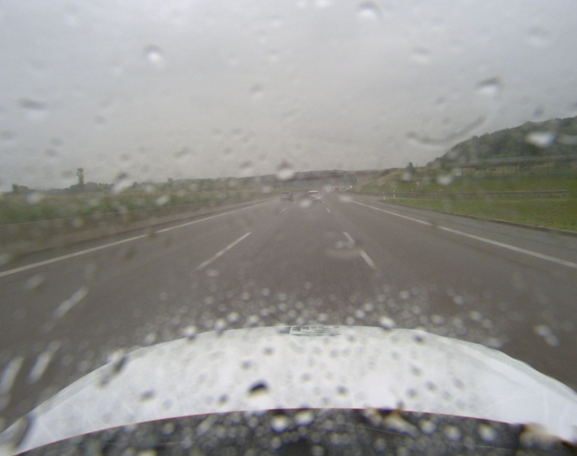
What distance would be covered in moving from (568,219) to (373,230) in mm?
9024

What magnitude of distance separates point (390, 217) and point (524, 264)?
12577 mm

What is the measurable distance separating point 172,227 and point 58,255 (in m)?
6.47

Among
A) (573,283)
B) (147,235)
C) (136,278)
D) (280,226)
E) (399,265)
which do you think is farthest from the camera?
(280,226)

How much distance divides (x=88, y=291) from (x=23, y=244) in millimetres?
5155

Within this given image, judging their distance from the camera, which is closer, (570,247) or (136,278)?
(136,278)

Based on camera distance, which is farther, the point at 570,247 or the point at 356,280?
the point at 570,247

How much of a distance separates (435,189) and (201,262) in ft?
188

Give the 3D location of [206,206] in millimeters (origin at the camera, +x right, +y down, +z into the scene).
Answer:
(-5586, -1554, 25061)

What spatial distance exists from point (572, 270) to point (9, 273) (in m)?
10.6

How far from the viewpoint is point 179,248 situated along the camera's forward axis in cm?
1001

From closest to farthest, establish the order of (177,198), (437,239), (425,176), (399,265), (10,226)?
(399,265) → (10,226) → (437,239) → (177,198) → (425,176)

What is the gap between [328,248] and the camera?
9414 millimetres

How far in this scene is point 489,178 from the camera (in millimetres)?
46888

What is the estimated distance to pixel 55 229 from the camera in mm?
10722

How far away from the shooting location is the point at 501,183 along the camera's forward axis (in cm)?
4221

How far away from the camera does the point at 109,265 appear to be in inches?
312

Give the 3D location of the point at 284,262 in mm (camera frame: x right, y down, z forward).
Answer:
(-59, 686, 7685)

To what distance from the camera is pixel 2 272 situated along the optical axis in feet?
24.9

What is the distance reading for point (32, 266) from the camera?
803 cm

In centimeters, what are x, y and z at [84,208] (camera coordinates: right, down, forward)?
(-715, -72, 1303)

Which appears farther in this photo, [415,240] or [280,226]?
[280,226]

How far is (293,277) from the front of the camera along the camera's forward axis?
6462mm
